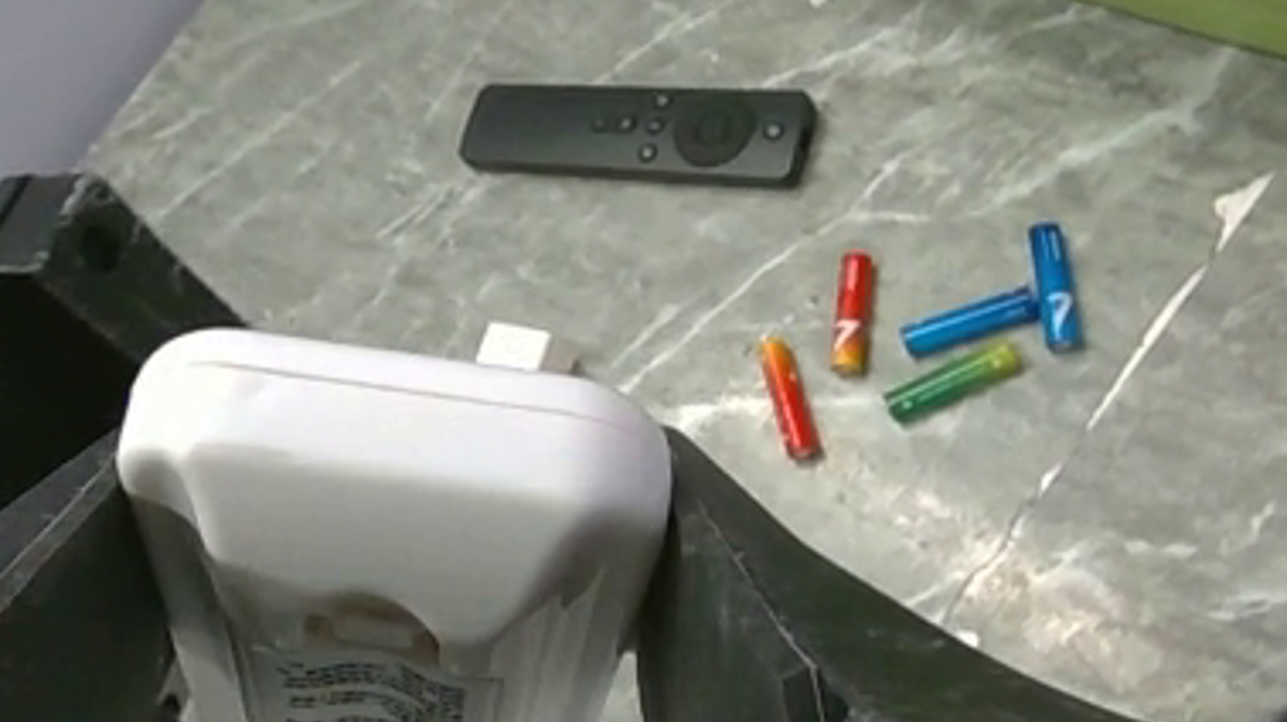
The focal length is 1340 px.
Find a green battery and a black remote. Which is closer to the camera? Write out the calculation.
Green battery: at (985, 366), depth: about 43.0 cm
Black remote: at (645, 134), depth: about 53.3 cm
Depths: 43.0 < 53.3
Closer to the camera: green battery
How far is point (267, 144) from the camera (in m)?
0.661
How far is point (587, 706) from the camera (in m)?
0.142
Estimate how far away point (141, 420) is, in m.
0.117
